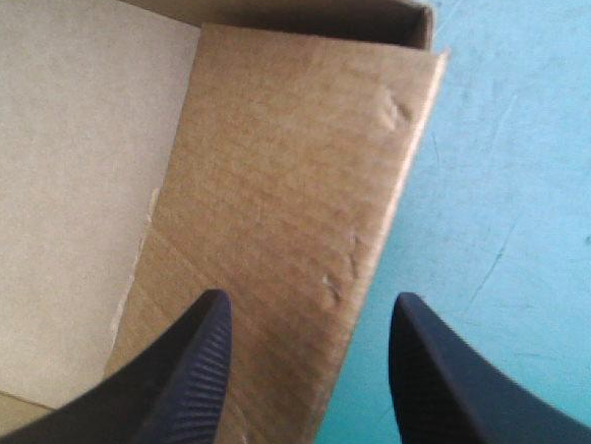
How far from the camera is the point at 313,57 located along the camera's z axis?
128mm

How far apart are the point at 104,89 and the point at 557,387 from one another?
234 mm

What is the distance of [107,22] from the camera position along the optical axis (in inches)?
8.04

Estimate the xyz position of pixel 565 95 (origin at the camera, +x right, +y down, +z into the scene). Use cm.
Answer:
(11.1, -5.2, 20.5)

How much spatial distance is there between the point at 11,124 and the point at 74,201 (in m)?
0.040

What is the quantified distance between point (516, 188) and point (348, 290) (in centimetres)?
13.4

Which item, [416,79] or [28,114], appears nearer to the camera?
[416,79]

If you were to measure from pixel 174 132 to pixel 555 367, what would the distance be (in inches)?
7.64

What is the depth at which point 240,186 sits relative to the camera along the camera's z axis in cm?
15.2

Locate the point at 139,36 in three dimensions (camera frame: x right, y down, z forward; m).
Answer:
(-0.064, -0.076, 0.204)

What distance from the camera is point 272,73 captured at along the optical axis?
144 millimetres

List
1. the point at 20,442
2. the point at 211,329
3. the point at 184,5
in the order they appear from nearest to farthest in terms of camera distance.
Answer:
the point at 20,442 → the point at 211,329 → the point at 184,5

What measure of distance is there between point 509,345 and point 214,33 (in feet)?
0.588

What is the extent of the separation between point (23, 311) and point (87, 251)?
0.039m

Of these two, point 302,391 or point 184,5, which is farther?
point 184,5

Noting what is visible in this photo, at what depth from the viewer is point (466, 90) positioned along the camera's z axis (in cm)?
20.6

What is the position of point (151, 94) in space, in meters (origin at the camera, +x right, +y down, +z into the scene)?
(-0.060, -0.053, 0.208)

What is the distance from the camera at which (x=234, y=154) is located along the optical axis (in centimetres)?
15.8

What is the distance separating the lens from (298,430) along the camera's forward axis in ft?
0.392

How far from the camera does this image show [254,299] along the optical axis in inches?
5.45

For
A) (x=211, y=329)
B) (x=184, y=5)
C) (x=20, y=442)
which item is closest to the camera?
(x=20, y=442)

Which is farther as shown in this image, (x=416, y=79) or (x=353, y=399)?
(x=353, y=399)

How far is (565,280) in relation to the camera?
0.218m
